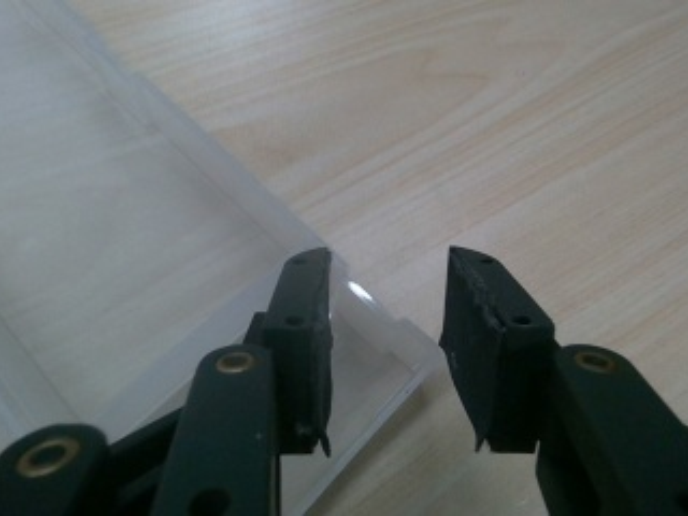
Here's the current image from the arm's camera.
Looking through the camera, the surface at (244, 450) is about 54 mm away.
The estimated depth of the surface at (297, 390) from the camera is 75 mm.
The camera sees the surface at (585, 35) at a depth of 193 mm.
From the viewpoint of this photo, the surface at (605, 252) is 147 mm away.
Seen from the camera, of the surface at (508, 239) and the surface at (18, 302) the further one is the surface at (508, 239).
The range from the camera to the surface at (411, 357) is 127 mm.
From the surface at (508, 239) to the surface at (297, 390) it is 96 mm.
